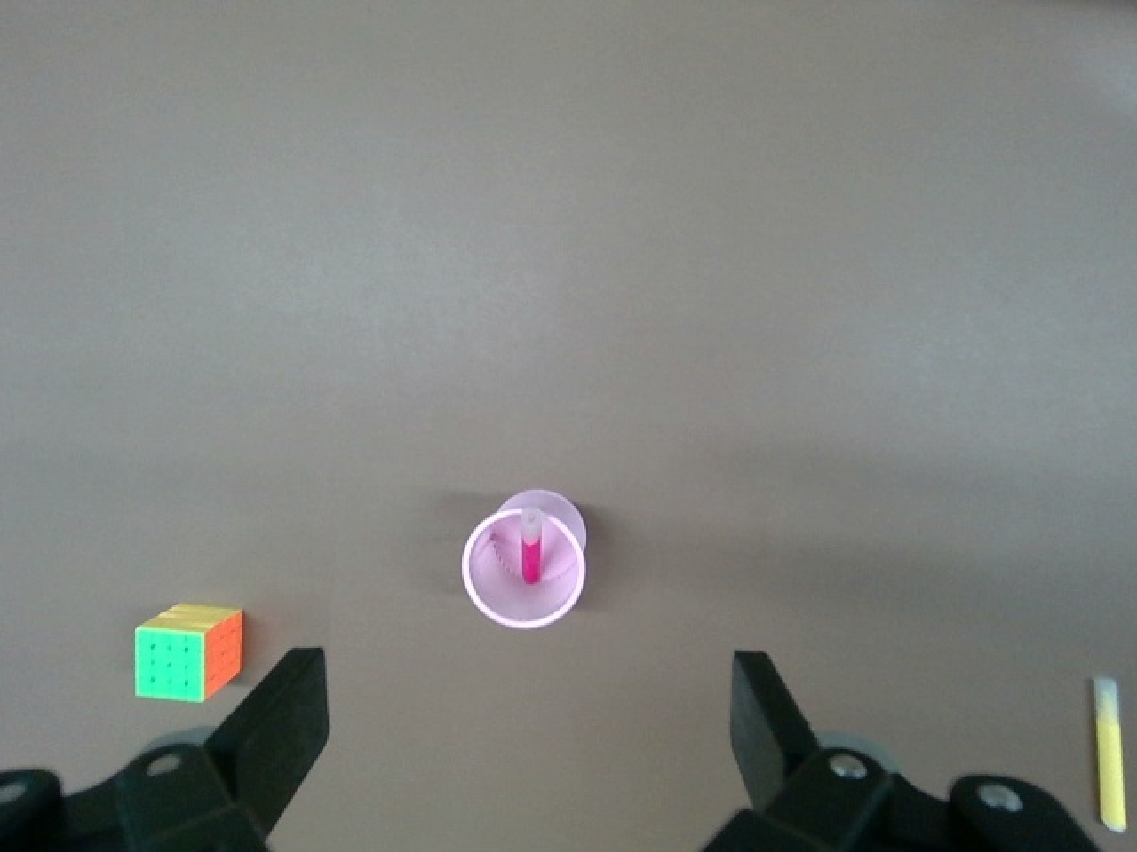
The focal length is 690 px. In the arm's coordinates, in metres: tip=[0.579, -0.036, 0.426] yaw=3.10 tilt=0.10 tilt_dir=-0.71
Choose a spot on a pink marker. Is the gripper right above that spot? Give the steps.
Pink marker: at (532, 547)
Where the gripper would land: (603, 493)
Error right in the picture ≈ -0.054 m
Error up in the picture ≈ -0.034 m
Picture right, in the arm's axes = (cos(yaw), sin(yaw)) = (cos(3.10), sin(3.10)) = (-0.999, 0.042)
Picture up, in the arm's axes = (-sin(yaw), cos(yaw)) = (-0.042, -0.999)
Move = error right · picture right + error up · picture up = -0.054 · (-0.999, 0.042) + (-0.034) · (-0.042, -0.999) = (0.055, 0.032) m
New position = tip + move = (0.579, -0.036) + (0.055, 0.032) = (0.634, -0.004) m
Distance to move = √(0.055² + 0.032²) = 0.064 m
Lined up (within 0.02 m)? 0.064 ≥ 0.02, so no
